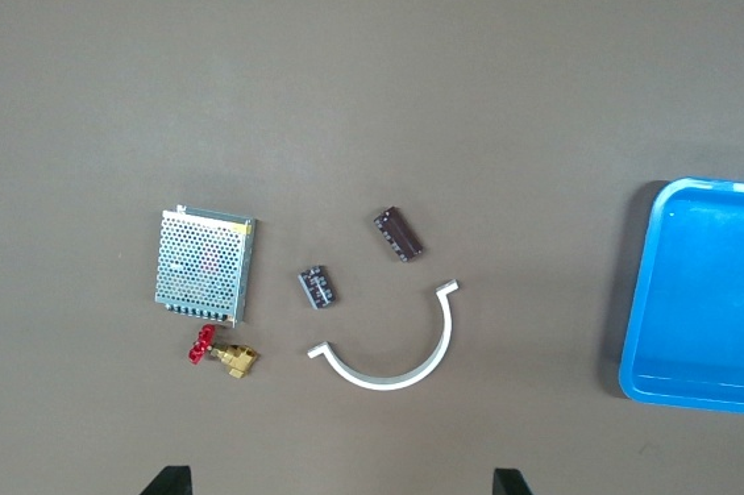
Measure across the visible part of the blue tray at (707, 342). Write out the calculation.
Physical size ≈ 26.4 cm
Edges: (703, 409), (725, 181)
Apparent size = √((725 − 703)² + (409 − 181)²) = 229 px
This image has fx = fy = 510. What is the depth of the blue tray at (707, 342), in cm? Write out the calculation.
Depth = focal length × physical size / apparent size = 510 × 26.4 / 229 = 58.8 cm
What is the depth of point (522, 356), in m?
0.634
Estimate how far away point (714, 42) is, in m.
0.556
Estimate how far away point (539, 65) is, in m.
0.569
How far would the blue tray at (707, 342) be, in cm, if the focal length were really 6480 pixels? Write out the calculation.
Depth = focal length × physical size / apparent size = 6480 × 26.4 / 229 = 747.0 cm
